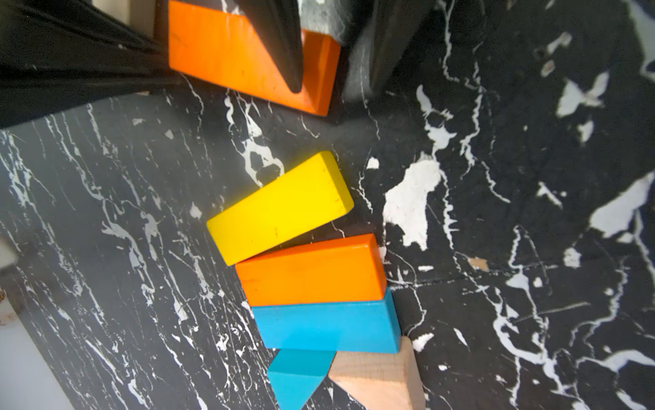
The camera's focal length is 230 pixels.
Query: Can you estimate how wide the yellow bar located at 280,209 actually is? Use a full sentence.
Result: Edge to edge, the yellow bar located at 280,209 spans 1.2 inches.
